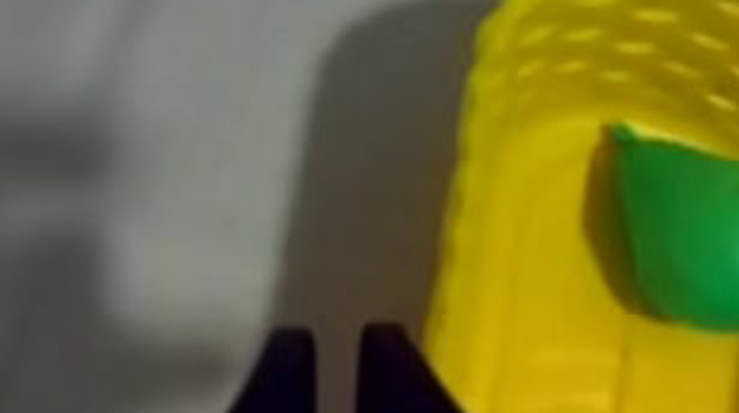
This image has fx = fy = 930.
point [152, 354] → point [85, 78] length (inches): 4.7
point [154, 94] distance from point [277, 286] (inches): 3.7
camera range to point [154, 94] (inches): 14.8
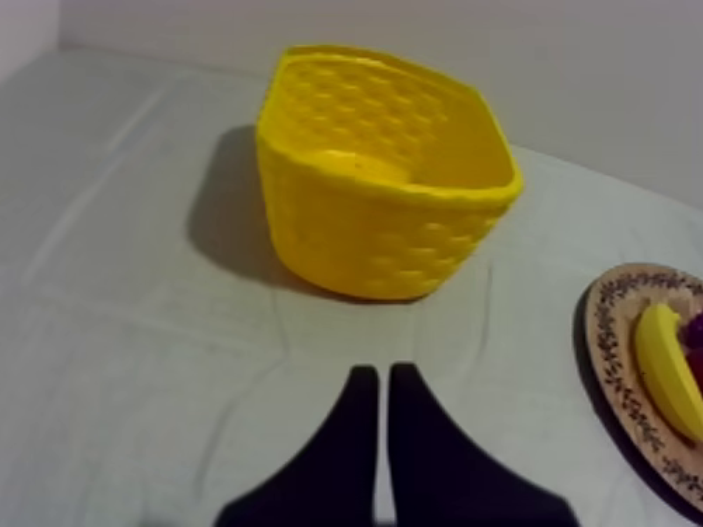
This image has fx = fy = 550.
point [573, 499] → point [100, 412] length (inches): 11.8
point [355, 248] distance from point [65, 341] (inches): 7.9
camera range to point [65, 341] (inches): 12.4
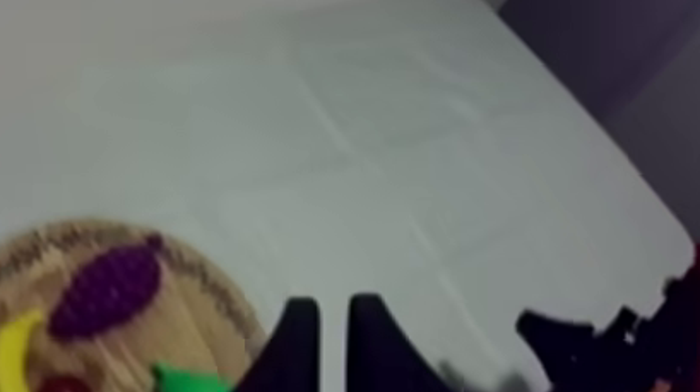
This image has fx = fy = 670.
point [611, 295] → point [166, 271] length (inches): 26.1
point [608, 201] distance from point [110, 79] (inches): 32.6
camera range to point [611, 295] (inches): 37.5
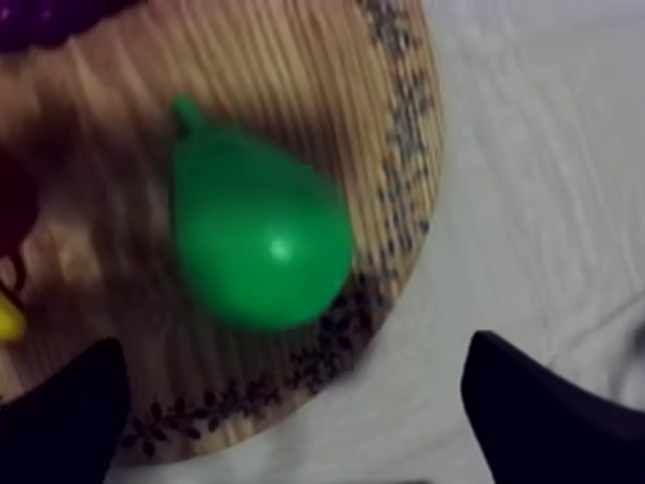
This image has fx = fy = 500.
point [482, 215] → point [243, 391] length (inches): 5.9
point [536, 206] distance from point [332, 174] (inches): 4.7
camera range to point [482, 215] (inches): 10.0
